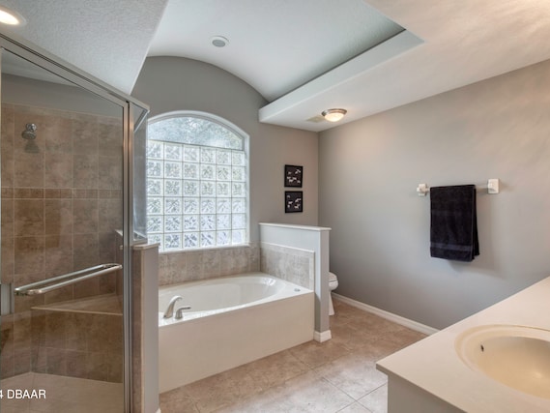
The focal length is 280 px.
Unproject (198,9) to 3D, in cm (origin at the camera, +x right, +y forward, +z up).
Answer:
(-60, 218, 156)

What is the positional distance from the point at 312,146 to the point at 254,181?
109cm

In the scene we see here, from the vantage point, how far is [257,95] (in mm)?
3553

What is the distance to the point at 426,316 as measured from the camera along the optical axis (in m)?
2.79

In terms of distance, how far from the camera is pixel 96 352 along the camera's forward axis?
1.77m

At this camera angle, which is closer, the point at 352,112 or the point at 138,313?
the point at 138,313

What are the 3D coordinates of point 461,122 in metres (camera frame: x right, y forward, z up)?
(1.71, 2.51, 0.77)

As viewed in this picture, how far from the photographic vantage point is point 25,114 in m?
1.74

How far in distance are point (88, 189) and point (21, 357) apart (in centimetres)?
106

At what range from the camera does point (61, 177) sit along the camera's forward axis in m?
1.97

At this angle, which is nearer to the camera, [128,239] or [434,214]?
[128,239]

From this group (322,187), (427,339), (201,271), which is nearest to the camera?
(427,339)

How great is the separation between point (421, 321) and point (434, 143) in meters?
1.81

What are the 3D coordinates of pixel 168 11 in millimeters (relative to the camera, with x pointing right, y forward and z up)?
(-847, 2207, 1558)

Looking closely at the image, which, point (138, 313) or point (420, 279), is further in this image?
point (420, 279)

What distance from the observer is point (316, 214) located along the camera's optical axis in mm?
4073

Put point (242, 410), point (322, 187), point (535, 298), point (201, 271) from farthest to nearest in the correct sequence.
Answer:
point (322, 187)
point (201, 271)
point (242, 410)
point (535, 298)

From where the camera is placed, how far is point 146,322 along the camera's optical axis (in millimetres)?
1635

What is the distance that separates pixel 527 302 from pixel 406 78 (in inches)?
72.4

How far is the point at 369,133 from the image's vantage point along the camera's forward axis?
332 centimetres

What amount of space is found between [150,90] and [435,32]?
2.57 metres

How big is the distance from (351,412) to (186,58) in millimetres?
3534

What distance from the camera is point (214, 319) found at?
7.11 ft
